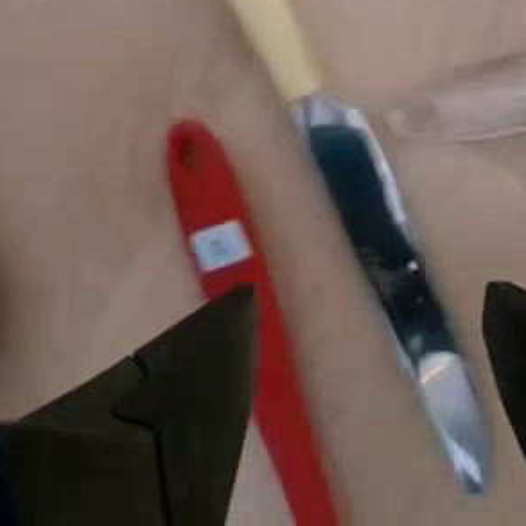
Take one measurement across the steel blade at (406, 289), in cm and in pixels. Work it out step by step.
Actual size ~ 10.6 cm
Opposite edges: (321, 95), (488, 474)
Size in pixels = sqrt((488 - 321)**2 + (474 - 95)**2) = 414 px
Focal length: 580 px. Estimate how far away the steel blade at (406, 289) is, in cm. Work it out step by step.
Distance = focal length * actual size / size in pixels = 580 * 10.6 / 414 = 14.9 cm
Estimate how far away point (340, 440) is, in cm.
15.1
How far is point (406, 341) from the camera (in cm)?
14.8
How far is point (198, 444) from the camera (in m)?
0.071
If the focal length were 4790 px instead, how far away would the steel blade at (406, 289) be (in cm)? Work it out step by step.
Distance = focal length * actual size / size in pixels = 4790 * 10.6 / 414 = 122.6 cm
